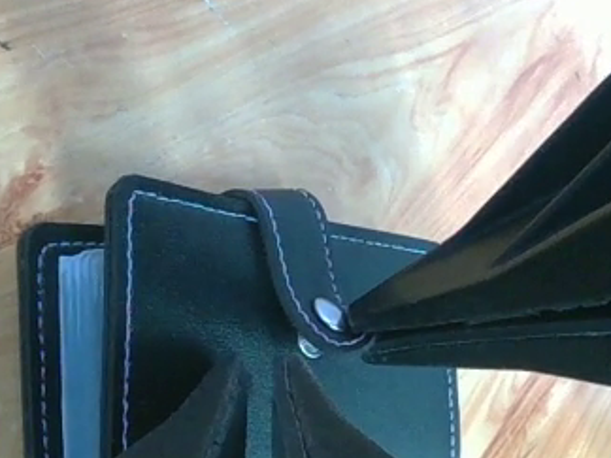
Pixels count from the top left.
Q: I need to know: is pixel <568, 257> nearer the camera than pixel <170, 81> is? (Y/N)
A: Y
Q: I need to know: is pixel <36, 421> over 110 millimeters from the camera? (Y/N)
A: Y
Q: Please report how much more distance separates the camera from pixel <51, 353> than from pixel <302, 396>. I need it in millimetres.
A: 24 millimeters
